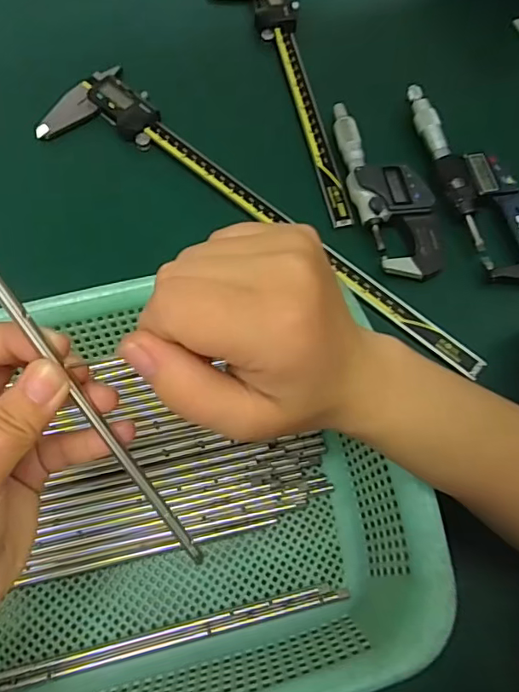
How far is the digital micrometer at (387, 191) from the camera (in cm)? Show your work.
Edges: (342, 103), (424, 280)
Actual span ≈ 14.7 cm
Apparent span = √((424 - 342)² + (280 - 103)²) = 195 px
Focal length ≈ 520 px
Depth = focal length × actual span / apparent span = 520 × 14.7 / 195 = 39.2 cm
